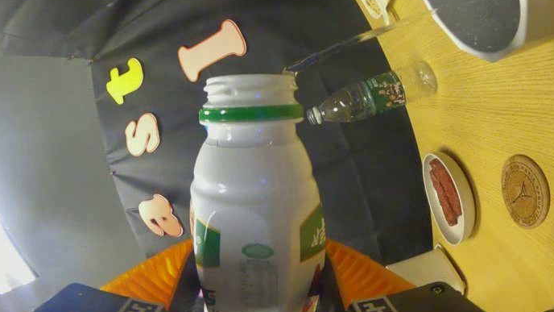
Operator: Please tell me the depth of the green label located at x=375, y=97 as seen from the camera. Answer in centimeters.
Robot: 35.7 centimeters
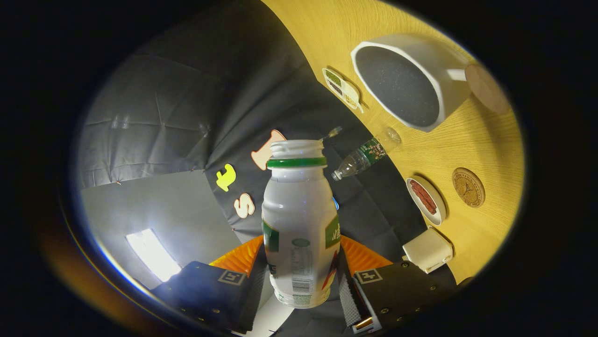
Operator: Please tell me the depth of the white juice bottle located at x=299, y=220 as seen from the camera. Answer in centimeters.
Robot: 8.4 centimeters
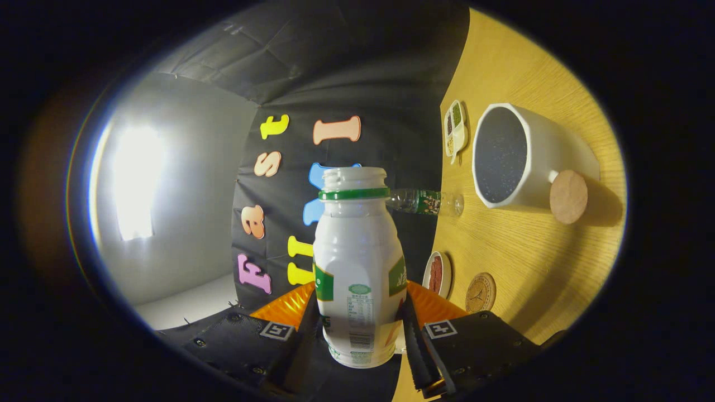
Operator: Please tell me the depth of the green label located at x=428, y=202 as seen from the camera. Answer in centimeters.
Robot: 38.7 centimeters
